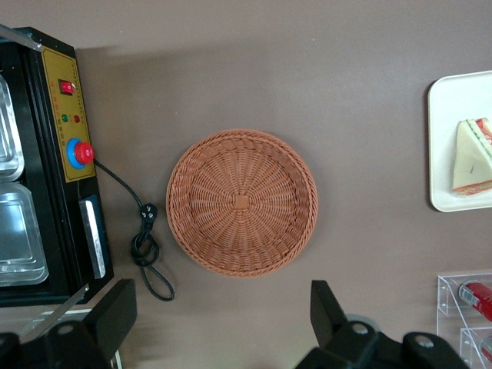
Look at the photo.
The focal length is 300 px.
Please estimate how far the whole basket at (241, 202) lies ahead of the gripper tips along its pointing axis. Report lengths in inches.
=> 17.6 in.
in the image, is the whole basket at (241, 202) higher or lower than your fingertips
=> Higher.
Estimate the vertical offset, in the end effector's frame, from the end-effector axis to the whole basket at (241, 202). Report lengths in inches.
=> Down: 2.0 in.
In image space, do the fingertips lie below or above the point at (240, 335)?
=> Above.
